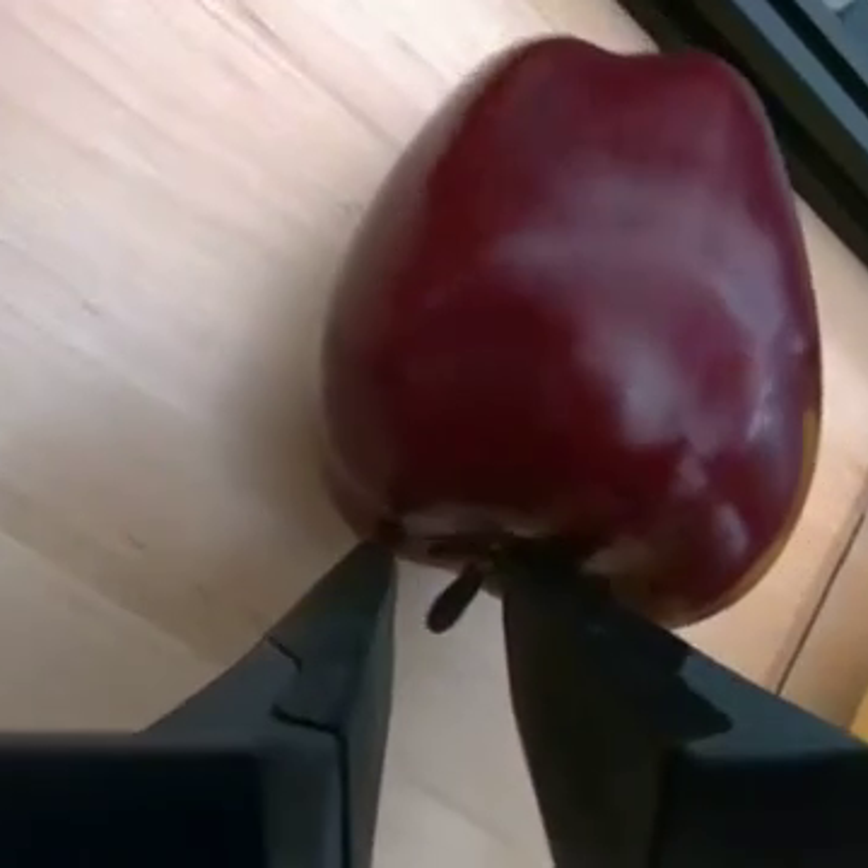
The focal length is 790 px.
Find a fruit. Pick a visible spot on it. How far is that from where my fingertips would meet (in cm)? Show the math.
Where the fingertips would meet: pixel (463, 569), depth ≈ 10.9 cm
Fruit: pixel (575, 324), depth ≈ 8.9 cm
Forward = object depth - fingertip depth = 8.9 - 10.9 = -2.0 cm
Right of the fingertips ≈ 1.1 cm
Down from the fingertips ≈ -3.1 cm
Total distance = √(forward² + right² + down²) = √((-2.0)² + 1.1² + (-3.1)²) = 3.8 cm
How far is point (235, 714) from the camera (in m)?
0.060
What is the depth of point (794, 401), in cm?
9.6
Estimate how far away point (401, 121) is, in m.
0.149
